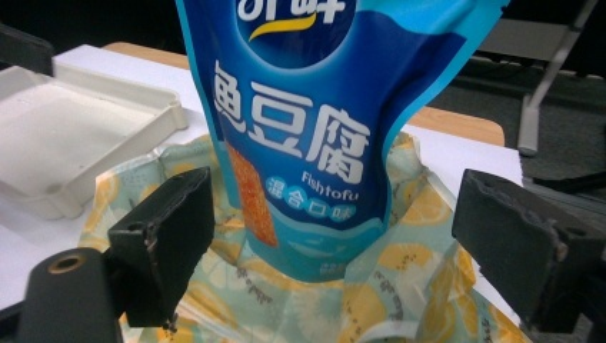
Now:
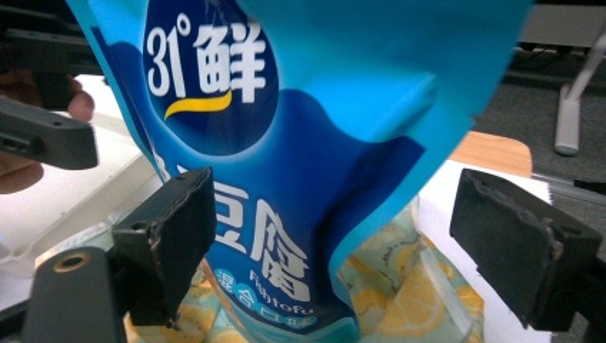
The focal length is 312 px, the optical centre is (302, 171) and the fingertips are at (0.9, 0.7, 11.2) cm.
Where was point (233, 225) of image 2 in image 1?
[294, 132]
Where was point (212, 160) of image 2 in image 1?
[287, 73]
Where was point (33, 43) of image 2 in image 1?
out of view
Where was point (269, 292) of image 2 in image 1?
[324, 182]
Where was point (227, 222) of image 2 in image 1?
[289, 129]
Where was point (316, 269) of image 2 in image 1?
[373, 146]
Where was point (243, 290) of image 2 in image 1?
[294, 192]
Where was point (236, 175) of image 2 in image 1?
[306, 85]
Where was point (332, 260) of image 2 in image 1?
[387, 138]
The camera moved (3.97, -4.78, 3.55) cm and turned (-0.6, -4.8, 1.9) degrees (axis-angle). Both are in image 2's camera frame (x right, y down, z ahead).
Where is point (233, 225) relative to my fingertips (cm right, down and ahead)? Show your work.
Match in image 1: (294, 132)
Lens distortion: small
With the camera's turn undone = (294, 132) rotated by (0.6, 4.8, -1.9) degrees = (319, 128)
Disparity in y = 128 - 225 = -97 px
Pixels from centre = 128 - 171 = -43 px
Depth = (focal length * move down - pixels from centre * move ahead) / disparity = (312 * (-4.78) - (-43) * 3.55) / (-97) = (-1491.36 - (-152.65)) / (-97) = -1338.71 / (-97) = 13.8 cm
Right of the camera = (x - centre x) * depth / focal length = (233 - 302) * 13.8 / 312 = -3.1 cm
Down from the camera = (y - centre y) * depth / focal length = (225 - 171) * 13.8 / 312 = 2.4 cm
From the fingertips = (right, down, depth) - fingertips = (-3.1, 2.4, 13.8) - (0.9, 0.7, 11.2) = (-4.0, 1.7, 2.6) cm
Would the fingertips close on that exact spot? no
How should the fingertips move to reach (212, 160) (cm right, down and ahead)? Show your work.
Match in image 1: (287, 73)
Lens distortion: small
With the camera's turn undone = (287, 73) rotated by (0.6, 4.8, -1.9) degrees = (310, 70)
Disparity in x = 310 - 212 = 98 px
Pixels from centre = 310 - 302 = 8 px
Depth = (focal length * move right - pixels from centre * move ahead) / disparity = (312 * 3.97 - 8 * 3.55) / 98 = (1238.64 - 28.4) / 98 = 1210.24 / 98 = 12.3 cm
Right of the camera = (x - centre x) * depth / focal length = (212 - 302) * 12.3 / 312 = -3.5 cm
Down from the camera = (y - centre y) * depth / focal length = (160 - 171) * 12.3 / 312 = -0.4 cm
From the fingertips = (right, down, depth) - fingertips = (-3.5, -0.4, 12.3) - (0.9, 0.7, 11.2) = (-4.4, -1.1, 1.1) cm
Would the fingertips close on that exact spot? maybe
